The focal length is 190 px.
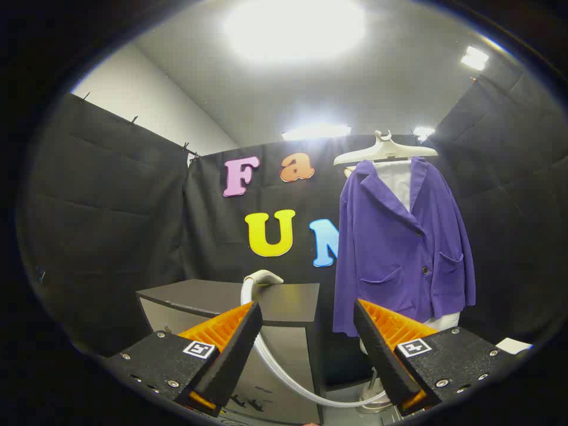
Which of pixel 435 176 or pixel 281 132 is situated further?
pixel 281 132

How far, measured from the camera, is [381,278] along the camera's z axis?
455 mm

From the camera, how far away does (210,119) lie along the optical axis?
2.255 metres

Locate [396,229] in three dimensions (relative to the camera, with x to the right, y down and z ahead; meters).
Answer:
(0.314, 0.051, 0.479)

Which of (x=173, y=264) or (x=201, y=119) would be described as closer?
(x=173, y=264)

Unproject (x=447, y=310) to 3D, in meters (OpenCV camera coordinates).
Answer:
(0.466, 0.328, 0.339)

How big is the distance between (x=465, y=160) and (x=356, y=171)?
0.875 meters

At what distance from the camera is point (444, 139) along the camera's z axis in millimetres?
931

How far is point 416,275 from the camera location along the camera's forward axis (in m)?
0.409

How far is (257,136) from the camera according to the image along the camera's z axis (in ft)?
10.177

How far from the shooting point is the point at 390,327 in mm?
85

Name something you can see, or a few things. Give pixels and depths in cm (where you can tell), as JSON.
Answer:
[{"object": "pale hanger", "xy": [385, 150]}, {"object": "dark desk", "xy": [289, 302], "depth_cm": 44.0}]

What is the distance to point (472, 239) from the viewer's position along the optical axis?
67.5 centimetres

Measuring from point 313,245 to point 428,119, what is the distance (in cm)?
324.4

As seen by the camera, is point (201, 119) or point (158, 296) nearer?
point (158, 296)

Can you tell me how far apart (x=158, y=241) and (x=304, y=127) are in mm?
2861

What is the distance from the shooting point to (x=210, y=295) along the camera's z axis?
1.632 ft

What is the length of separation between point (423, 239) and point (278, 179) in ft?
3.314
